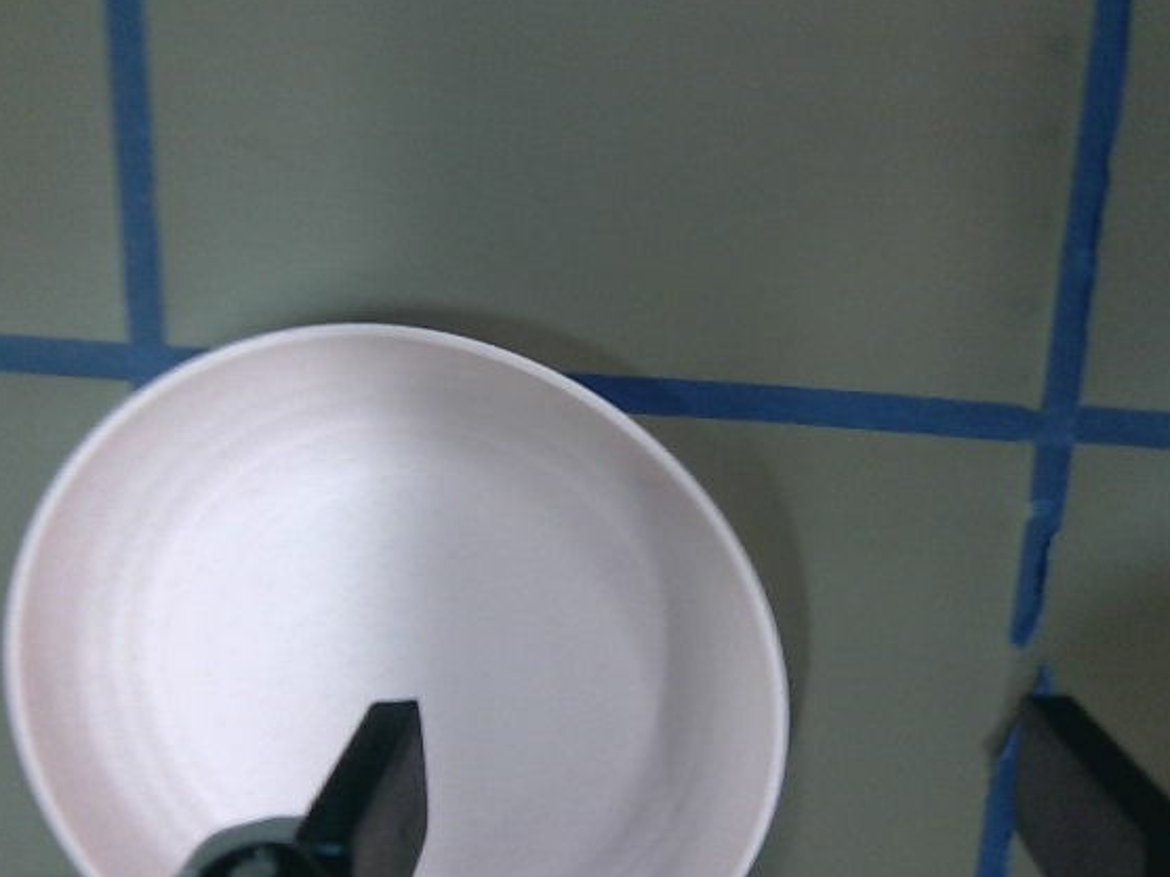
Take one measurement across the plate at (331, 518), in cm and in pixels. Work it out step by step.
True size ≈ 19.2 cm
Edges: (20, 558), (785, 742)
Apparent size = √((785 − 20)² + (742 − 558)²) = 787 px
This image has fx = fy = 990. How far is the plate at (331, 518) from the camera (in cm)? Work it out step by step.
Distance = focal length × true size ÷ apparent size = 990 × 19.2 ÷ 787 = 24.2 cm
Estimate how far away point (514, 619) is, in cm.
26.6
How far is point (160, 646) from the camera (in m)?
0.265
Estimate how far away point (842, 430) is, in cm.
25.7
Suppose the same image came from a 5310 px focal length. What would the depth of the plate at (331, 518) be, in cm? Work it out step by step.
Distance = focal length × true size ÷ apparent size = 5310 × 19.2 ÷ 787 = 129.5 cm
